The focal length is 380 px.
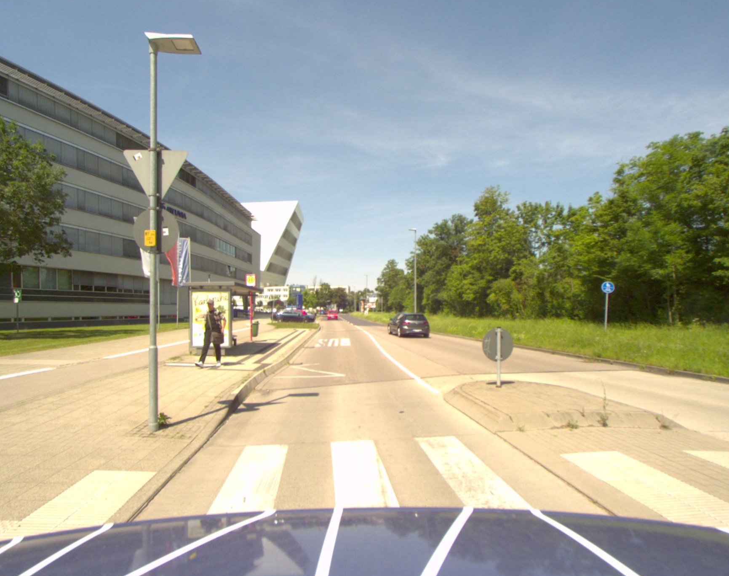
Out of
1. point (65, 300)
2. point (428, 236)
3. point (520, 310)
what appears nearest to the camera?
point (65, 300)

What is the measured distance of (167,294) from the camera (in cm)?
3987

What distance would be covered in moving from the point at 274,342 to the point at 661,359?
14.6m

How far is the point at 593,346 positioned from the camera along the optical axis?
555 inches

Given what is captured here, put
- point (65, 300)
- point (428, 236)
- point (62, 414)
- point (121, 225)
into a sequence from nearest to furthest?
point (62, 414) < point (65, 300) < point (121, 225) < point (428, 236)

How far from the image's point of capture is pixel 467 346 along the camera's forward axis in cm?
1810

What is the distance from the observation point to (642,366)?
11.4m

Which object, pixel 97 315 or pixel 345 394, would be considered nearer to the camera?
pixel 345 394

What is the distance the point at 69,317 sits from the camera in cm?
2922

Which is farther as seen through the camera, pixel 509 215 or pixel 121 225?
pixel 509 215

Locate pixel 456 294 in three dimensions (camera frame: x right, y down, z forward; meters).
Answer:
(13.09, 1.18, 56.89)

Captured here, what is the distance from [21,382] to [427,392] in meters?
8.69

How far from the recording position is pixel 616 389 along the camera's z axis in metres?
8.53

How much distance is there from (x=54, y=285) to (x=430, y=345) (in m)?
29.5

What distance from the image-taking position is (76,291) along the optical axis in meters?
29.9

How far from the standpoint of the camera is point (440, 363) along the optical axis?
39.3ft

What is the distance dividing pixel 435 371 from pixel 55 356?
1199 centimetres

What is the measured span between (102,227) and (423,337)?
2856 cm

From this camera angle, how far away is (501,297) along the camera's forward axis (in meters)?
42.2

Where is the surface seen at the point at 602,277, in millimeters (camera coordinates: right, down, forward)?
(14213, -537, 24255)

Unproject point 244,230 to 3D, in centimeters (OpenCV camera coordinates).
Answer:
(-2006, -940, 6303)

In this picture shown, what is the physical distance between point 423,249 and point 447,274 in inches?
484
